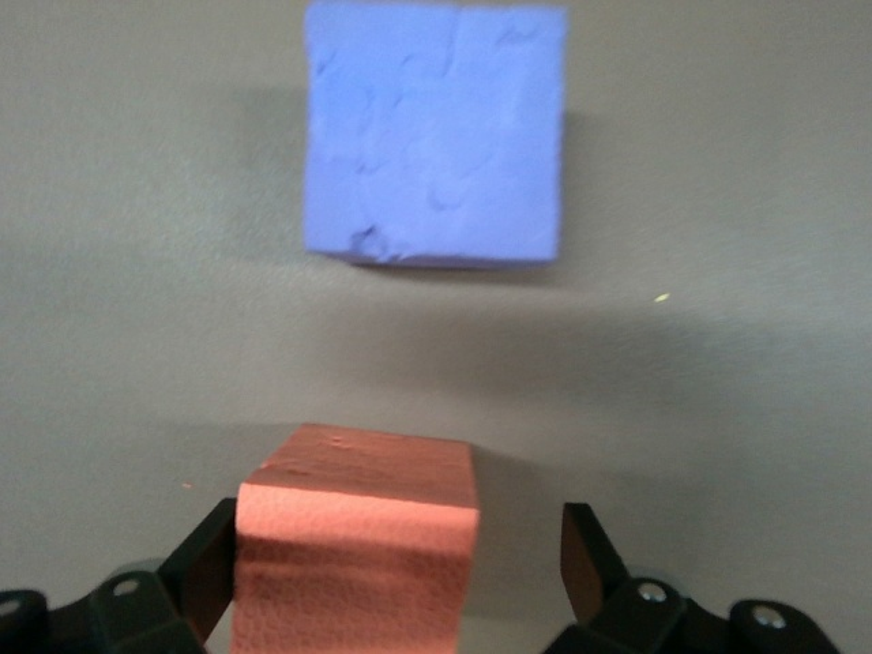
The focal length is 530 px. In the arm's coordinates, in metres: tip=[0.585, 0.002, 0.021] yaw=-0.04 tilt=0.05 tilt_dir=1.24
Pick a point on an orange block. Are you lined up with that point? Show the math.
Orange block: pixel (359, 547)
Spot straight below the gripper: (407, 532)
Error right in the picture ~ -0.009 m
Error up in the picture ~ 0.012 m, after correcting for the viewing angle (in raw pixels, the point is below the landing spot)
Picture right, in the arm's axes = (cos(yaw), sin(yaw)) = (cos(-0.04), sin(-0.04)) = (0.999, -0.040)
Picture up, in the arm's axes = (-sin(yaw), cos(yaw)) = (0.040, 0.999)
Move = error right * picture right + error up * picture up = -0.009 * (0.999, -0.040) + 0.012 * (0.040, 0.999) = (-0.009, 0.012) m
Goal = tip + move = (0.585, 0.002) + (-0.009, 0.012) = (0.576, 0.014) m
Distance to move = sqrt((-0.009)**2 + 0.012**2) = 0.015 m
Lined up (within 0.02 m)? 0.015 < 0.02, so yes
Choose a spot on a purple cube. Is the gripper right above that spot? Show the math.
Purple cube: pixel (433, 130)
Spot straight below the gripper: (407, 532)
Error right in the picture ~ 0.011 m
Error up in the picture ~ 0.112 m
Picture right, in the arm's axes = (cos(yaw), sin(yaw)) = (cos(-0.04), sin(-0.04)) = (0.999, -0.040)
Picture up, in the arm's axes = (-sin(yaw), cos(yaw)) = (0.040, 0.999)
Move = error right * picture right + error up * picture up = 0.011 * (0.999, -0.040) + 0.112 * (0.040, 0.999) = (0.015, 0.111) m
Goal = tip + move = (0.585, 0.002) + (0.015, 0.111) = (0.600, 0.113) m
Distance to move = sqrt(0.015**2 + 0.111**2) = 0.112 m
Lined up (within 0.02 m)? 0.112 >= 0.02, so no
